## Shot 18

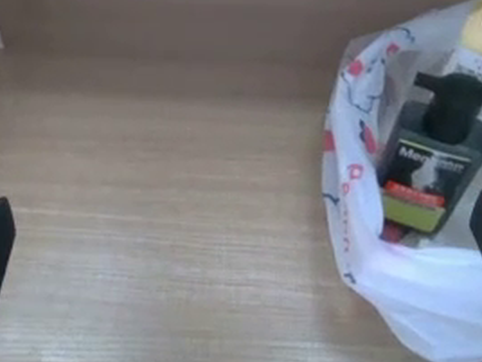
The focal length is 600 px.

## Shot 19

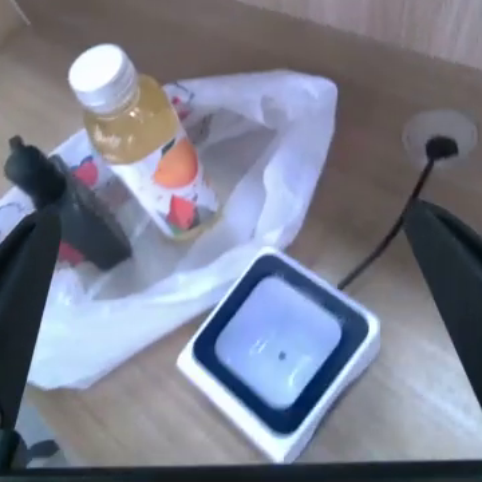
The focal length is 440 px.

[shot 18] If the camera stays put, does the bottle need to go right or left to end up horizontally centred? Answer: left
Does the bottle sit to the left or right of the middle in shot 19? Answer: left
